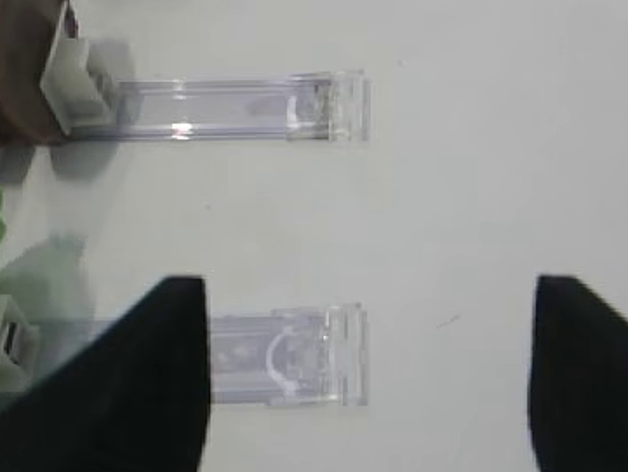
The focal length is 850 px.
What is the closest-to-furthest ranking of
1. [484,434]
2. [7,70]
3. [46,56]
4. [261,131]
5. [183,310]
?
[183,310]
[484,434]
[7,70]
[46,56]
[261,131]

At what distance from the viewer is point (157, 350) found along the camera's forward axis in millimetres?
98

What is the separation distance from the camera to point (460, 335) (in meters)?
0.340

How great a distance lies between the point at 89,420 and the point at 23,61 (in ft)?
0.989

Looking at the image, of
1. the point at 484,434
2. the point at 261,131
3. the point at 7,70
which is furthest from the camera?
the point at 261,131

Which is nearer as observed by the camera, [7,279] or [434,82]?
[7,279]

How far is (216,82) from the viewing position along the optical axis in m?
0.419

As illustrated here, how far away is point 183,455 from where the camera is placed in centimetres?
11.2

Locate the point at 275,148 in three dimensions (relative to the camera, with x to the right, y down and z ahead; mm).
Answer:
(-18, -40, 395)

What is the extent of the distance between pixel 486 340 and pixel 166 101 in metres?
0.192

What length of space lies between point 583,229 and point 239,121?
167mm

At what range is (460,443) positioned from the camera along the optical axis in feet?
1.046

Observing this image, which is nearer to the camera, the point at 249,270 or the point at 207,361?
the point at 207,361

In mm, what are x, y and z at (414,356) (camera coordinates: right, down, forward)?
(40, 47, 337)

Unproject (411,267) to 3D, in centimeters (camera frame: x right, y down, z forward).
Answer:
(4.1, 1.3, 35.8)

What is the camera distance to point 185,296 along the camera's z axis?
0.111 m

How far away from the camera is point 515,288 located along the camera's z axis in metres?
0.348

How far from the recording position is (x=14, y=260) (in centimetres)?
37.6

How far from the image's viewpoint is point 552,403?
11.0 centimetres

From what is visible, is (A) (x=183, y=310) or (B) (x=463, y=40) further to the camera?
(B) (x=463, y=40)

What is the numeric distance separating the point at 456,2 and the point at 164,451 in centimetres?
37.6

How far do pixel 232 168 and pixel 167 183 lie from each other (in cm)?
3.0
